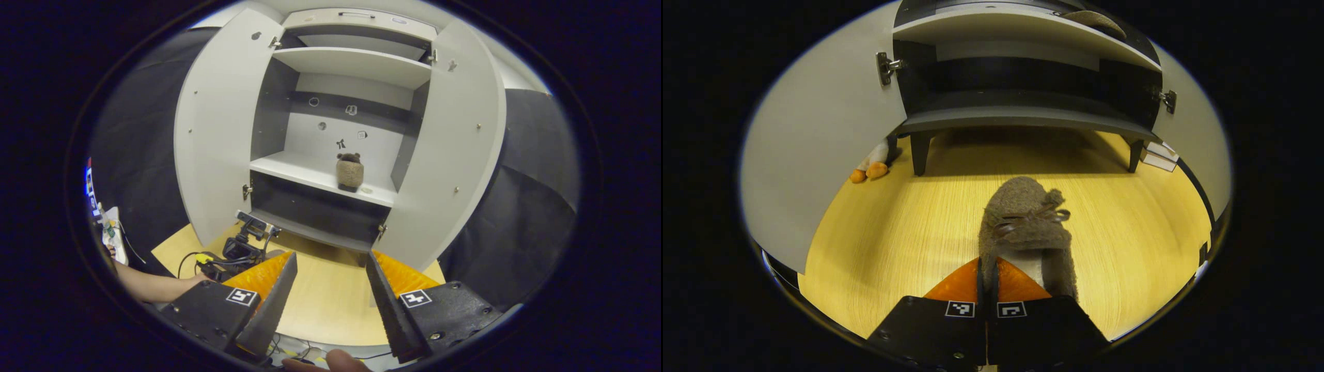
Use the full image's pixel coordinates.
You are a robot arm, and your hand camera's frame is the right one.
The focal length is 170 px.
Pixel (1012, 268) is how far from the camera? roughly 11.7 centimetres
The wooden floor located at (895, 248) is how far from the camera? roughly 21.0 centimetres
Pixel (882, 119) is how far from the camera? roughly 16.5 centimetres
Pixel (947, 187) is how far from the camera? roughly 29.7 centimetres
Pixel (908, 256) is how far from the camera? roughly 20.3 centimetres
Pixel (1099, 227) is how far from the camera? roughly 21.0 centimetres
